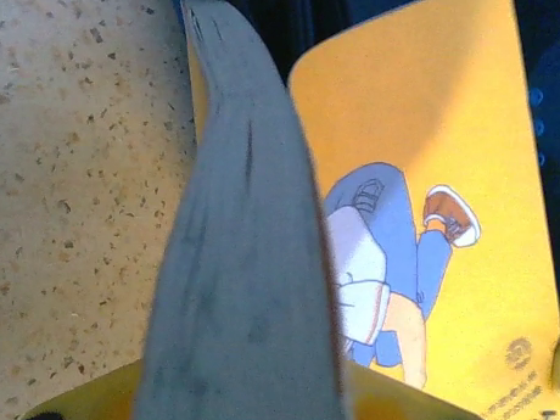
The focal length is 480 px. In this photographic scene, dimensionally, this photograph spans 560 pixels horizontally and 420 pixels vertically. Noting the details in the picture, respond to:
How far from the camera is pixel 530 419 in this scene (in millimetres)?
151

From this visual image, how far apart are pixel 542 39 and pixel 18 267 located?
0.626m

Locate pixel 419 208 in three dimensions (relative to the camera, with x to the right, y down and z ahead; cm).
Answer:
(3.5, 0.0, 12.4)

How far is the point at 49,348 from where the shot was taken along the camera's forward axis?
12.0 cm

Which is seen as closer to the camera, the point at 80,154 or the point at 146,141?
the point at 80,154

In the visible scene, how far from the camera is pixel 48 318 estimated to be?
4.70 inches

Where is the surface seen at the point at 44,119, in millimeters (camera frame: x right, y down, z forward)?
(-61, -23, 118)

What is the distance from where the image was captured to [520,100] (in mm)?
126

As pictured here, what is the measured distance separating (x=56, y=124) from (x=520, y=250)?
132 millimetres

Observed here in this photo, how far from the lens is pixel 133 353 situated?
0.484ft

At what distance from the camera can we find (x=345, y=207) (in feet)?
0.382

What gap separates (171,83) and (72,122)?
0.047 metres

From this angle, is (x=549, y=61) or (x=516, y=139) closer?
(x=516, y=139)

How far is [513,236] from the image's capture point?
0.445 feet

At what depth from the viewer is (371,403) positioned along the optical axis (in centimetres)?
7.1

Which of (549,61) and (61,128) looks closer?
(61,128)

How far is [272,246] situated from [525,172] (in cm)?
9.8
